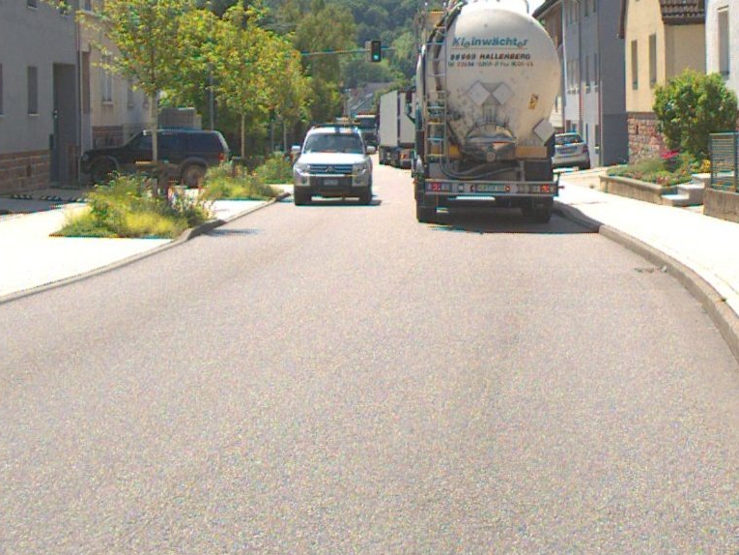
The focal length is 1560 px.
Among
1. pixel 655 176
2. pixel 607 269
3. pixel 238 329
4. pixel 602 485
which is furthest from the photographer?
pixel 655 176

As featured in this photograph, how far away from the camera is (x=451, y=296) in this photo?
49.7ft

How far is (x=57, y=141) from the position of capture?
45932 mm

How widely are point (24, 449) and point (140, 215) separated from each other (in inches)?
652

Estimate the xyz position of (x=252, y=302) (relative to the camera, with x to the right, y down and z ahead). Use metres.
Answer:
(-1.08, 0.21, 14.62)

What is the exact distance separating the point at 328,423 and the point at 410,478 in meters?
1.38

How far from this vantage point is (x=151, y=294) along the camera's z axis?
15.5 m

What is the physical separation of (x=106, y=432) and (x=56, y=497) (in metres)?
1.56

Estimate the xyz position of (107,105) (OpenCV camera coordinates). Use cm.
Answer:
(-918, -575, 5527)

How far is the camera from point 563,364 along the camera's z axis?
10.7 meters

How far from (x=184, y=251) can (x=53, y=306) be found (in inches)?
267

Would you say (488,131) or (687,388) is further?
(488,131)

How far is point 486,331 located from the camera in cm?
1241

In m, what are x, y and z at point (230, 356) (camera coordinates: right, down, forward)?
(-0.97, 0.52, 11.08)

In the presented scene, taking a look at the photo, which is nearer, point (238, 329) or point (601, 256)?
point (238, 329)

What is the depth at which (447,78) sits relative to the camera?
2609cm

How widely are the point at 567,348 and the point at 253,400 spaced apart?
123 inches

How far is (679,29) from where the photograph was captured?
145 feet

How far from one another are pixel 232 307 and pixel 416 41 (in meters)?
12.7

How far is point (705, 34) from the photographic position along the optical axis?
4419 centimetres

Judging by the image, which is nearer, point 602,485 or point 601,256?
point 602,485

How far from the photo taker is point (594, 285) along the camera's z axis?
1619 cm

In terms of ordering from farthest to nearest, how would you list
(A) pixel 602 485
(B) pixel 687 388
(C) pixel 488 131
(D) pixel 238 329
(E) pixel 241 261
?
(C) pixel 488 131 → (E) pixel 241 261 → (D) pixel 238 329 → (B) pixel 687 388 → (A) pixel 602 485
